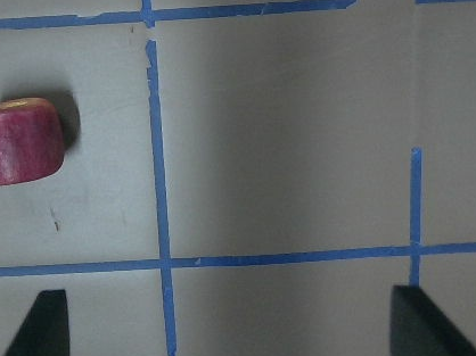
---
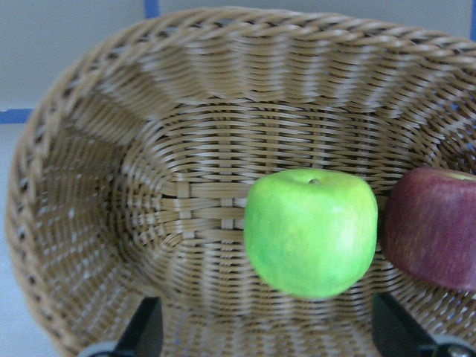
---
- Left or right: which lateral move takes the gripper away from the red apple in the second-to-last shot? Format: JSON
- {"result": "right"}
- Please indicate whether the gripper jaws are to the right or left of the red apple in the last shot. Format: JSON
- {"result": "left"}
